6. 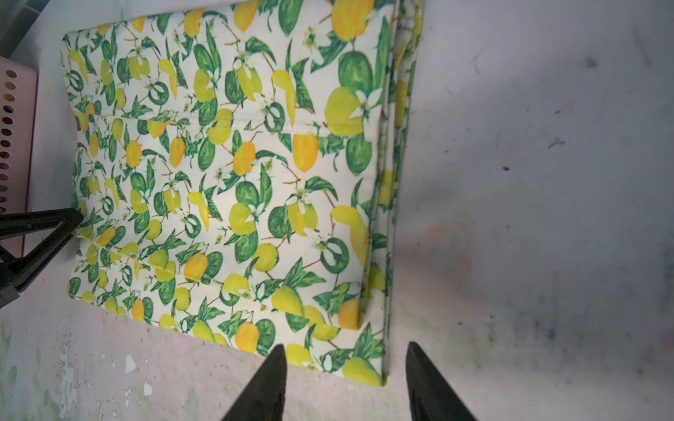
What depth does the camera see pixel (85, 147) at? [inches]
9.9in
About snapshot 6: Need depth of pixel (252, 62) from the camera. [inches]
5.7in
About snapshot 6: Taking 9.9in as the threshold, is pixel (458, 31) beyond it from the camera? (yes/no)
No
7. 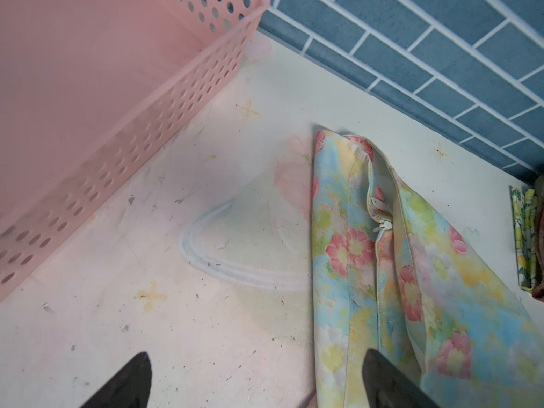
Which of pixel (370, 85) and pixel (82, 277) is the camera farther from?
Pixel (370, 85)
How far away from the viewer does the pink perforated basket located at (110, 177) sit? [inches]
7.0in
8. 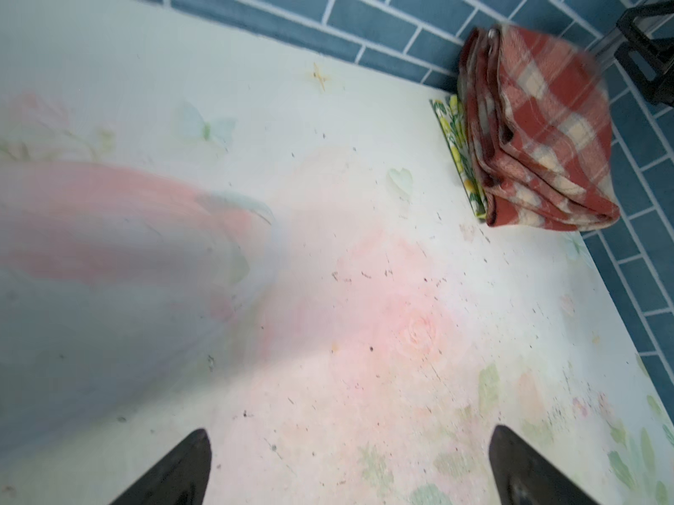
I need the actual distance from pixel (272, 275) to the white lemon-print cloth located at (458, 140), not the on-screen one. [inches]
12.9in
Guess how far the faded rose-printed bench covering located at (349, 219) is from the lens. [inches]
10.1in
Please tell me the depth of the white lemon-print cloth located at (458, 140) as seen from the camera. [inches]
15.5in
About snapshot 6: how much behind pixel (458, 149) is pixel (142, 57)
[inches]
3.0in
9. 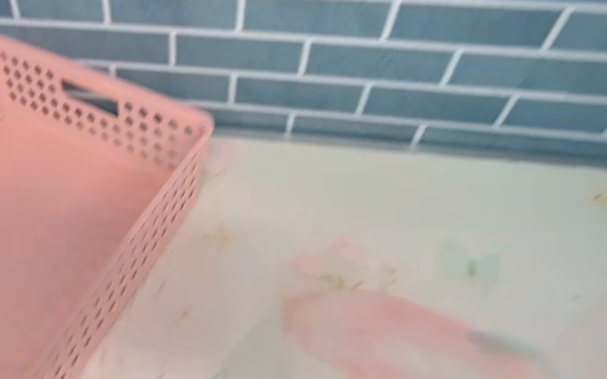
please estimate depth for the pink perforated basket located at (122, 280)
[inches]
13.1in
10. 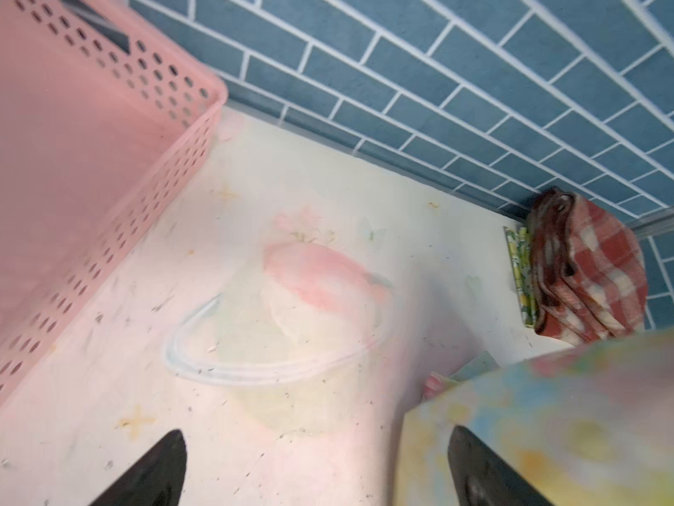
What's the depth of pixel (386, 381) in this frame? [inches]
13.3in
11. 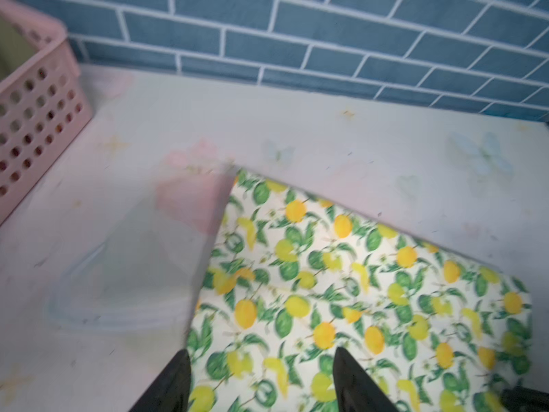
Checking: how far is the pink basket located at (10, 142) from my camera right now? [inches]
7.2in
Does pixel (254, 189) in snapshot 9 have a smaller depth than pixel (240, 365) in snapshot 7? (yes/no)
No
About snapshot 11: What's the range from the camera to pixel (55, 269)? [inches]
7.4in
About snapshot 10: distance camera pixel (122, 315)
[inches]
9.0in
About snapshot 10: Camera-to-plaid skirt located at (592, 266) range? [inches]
20.4in
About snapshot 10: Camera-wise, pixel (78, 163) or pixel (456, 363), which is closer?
Pixel (78, 163)
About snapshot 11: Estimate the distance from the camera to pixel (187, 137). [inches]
10.9in
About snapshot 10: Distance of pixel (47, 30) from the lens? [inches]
10.7in
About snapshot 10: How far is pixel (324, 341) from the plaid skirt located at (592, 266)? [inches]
19.7in
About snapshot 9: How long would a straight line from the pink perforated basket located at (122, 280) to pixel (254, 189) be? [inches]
6.5in
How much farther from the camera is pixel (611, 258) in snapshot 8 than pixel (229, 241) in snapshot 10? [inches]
8.1in
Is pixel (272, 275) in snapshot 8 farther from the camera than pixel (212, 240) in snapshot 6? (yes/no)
Yes
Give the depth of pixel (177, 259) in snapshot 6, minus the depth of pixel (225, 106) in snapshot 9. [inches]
-12.5in
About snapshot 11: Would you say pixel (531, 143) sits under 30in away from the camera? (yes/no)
Yes
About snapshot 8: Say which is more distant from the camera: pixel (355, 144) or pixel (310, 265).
Pixel (355, 144)
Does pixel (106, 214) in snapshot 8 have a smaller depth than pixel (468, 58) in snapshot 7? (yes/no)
Yes
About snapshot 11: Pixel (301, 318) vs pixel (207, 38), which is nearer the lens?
Pixel (301, 318)
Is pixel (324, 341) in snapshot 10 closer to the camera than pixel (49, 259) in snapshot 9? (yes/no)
Yes
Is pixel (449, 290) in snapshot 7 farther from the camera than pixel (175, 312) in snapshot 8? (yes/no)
Yes
